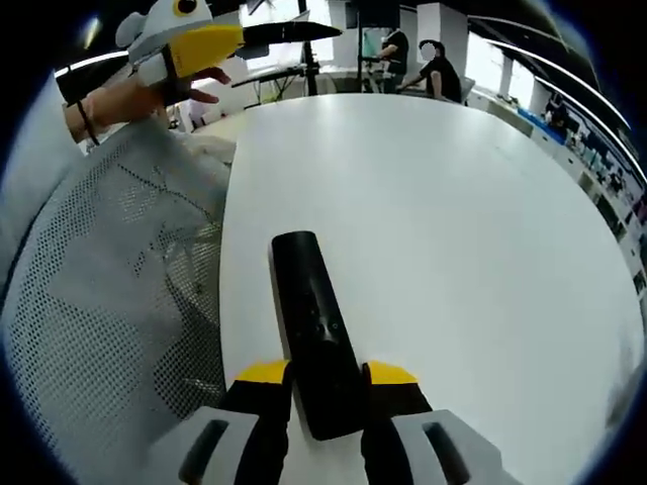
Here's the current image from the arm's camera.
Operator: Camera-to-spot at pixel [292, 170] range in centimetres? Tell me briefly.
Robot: Depth: 25.9 cm.
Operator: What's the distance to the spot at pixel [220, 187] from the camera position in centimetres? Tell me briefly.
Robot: Close to 25.0 cm.
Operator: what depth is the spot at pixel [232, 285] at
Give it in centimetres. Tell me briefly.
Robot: 16.3 cm or so.
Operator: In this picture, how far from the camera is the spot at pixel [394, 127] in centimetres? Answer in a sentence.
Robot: I'd say 34.9 cm.
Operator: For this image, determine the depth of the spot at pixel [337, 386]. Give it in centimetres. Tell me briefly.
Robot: Around 9.9 cm.
